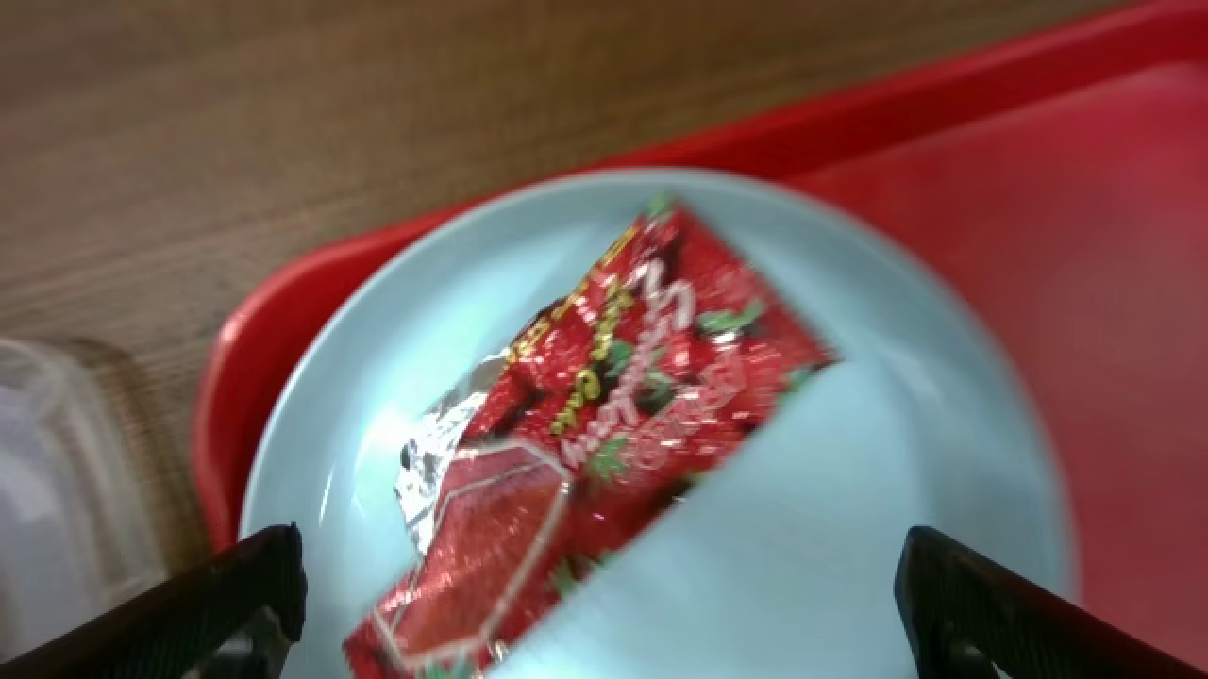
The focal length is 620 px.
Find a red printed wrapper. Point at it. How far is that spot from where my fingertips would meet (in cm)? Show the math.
Where the fingertips would meet: at (598, 558), depth ≈ 9.5 cm
Red printed wrapper: at (648, 370), depth ≈ 14.0 cm
Ahead = object depth - fingertip depth = 14.0 - 9.5 = 4.5 cm
Right of the fingertips ≈ 1.1 cm
Down from the fingertips ≈ -2.7 cm
Distance = √(ahead² + right² + down²) = √(4.5² + 1.1² + (-2.7)²) = 5.4 cm
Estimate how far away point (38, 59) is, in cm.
15.9
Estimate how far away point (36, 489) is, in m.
0.15
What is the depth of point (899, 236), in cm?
15.6
